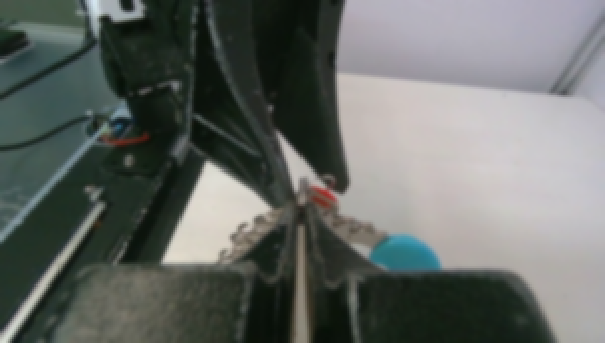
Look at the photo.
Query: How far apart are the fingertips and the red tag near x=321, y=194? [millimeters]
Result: 29
